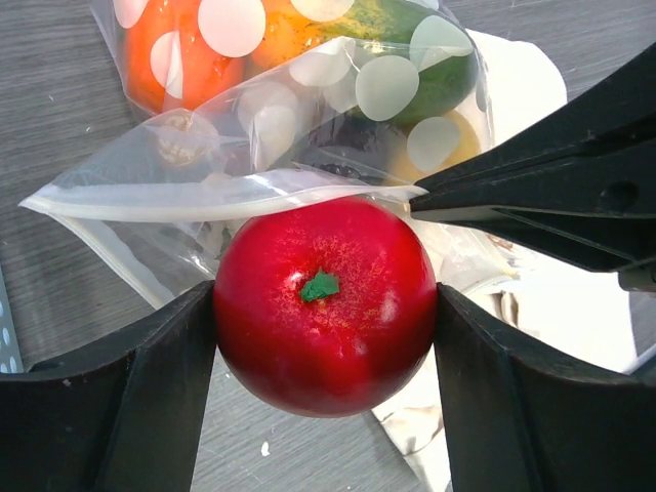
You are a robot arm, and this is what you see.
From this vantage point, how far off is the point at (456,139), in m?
0.198 m
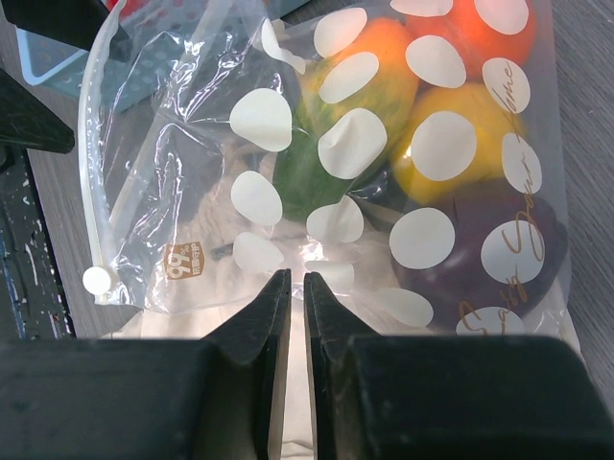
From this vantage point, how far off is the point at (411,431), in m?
0.030 m
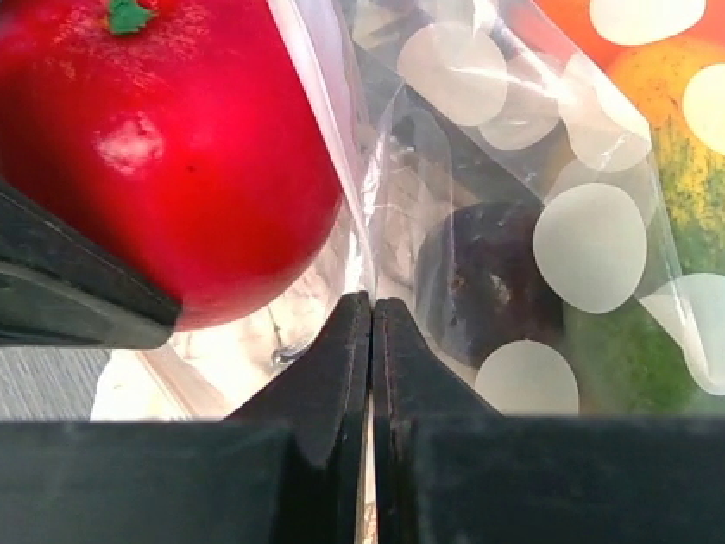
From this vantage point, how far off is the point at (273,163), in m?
0.122 m
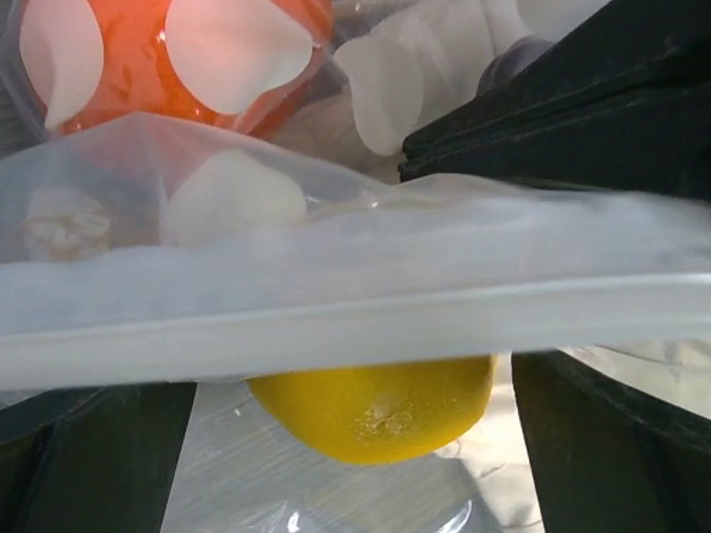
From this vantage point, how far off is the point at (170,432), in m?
0.127 m
